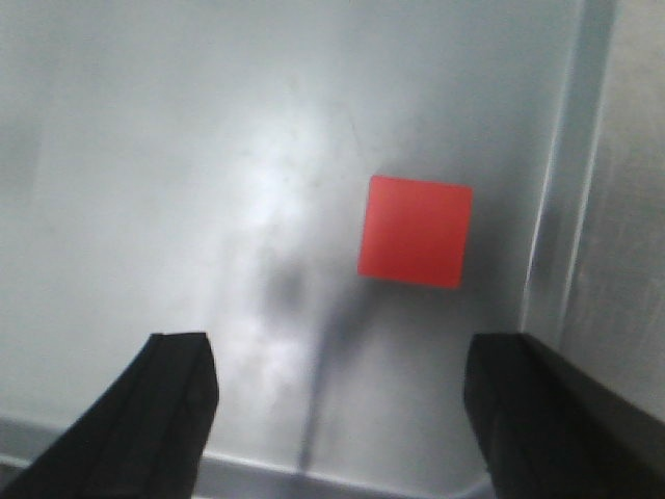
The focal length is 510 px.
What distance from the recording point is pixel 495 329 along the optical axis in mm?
113

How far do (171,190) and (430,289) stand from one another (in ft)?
0.399

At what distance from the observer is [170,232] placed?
22.9 cm

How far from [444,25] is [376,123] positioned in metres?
0.049

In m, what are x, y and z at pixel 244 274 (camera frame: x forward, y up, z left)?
(0.228, -0.019, 0.039)

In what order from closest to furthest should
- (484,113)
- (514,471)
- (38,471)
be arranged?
(38,471), (514,471), (484,113)

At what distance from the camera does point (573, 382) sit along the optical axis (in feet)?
0.306

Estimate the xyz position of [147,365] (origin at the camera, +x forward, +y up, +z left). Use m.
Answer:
(0.101, -0.026, 0.036)

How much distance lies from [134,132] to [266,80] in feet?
0.206

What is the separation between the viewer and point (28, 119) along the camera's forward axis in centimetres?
23.1

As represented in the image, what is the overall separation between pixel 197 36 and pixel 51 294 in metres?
0.133

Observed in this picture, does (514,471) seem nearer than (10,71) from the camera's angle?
Yes

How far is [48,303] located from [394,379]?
0.523ft

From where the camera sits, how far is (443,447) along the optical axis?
0.732 ft

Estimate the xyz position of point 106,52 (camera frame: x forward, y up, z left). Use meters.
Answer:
(0.228, 0.079, 0.100)

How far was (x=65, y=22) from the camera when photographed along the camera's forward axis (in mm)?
229

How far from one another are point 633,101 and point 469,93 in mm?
70

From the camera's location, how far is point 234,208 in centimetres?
22.7

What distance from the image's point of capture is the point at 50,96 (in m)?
0.230

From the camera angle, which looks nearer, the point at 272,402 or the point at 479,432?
the point at 479,432

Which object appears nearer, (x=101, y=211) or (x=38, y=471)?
(x=38, y=471)

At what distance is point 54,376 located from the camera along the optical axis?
236 millimetres

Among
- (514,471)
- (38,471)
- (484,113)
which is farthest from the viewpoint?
(484,113)
